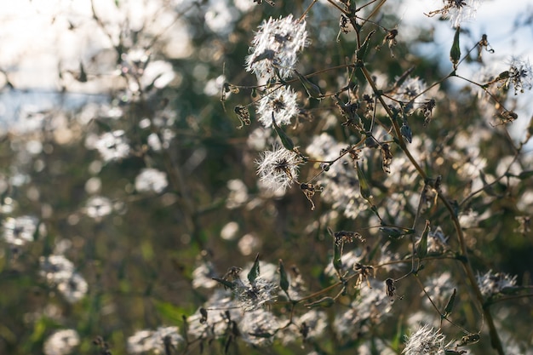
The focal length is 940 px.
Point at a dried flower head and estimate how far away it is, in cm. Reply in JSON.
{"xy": [277, 48], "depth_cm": 33.4}
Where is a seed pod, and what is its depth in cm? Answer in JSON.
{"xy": [455, 49], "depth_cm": 34.4}
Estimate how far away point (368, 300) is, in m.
0.439
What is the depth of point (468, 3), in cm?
34.2
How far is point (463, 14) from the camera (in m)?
0.344
